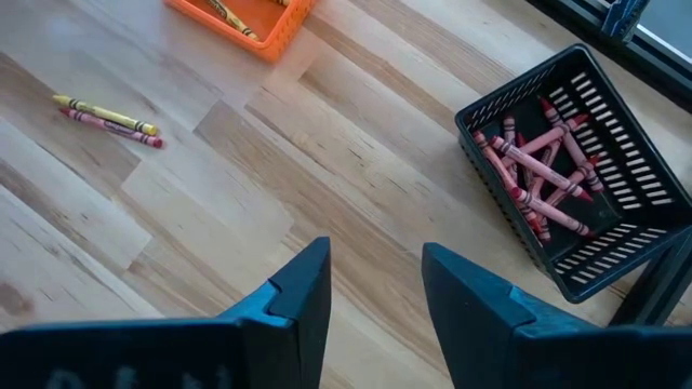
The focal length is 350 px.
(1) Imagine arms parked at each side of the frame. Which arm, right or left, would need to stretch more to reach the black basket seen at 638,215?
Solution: left
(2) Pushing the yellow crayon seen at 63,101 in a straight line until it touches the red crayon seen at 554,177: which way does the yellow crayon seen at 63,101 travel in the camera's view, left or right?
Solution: right
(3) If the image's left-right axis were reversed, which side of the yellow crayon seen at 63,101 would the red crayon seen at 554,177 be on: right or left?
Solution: left
